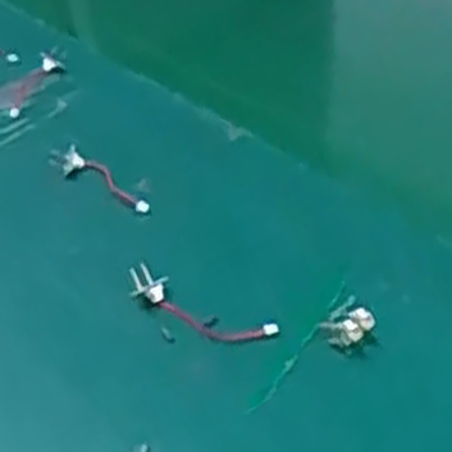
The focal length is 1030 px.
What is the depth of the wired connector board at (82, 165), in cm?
47.4
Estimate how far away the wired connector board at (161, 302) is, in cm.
39.1
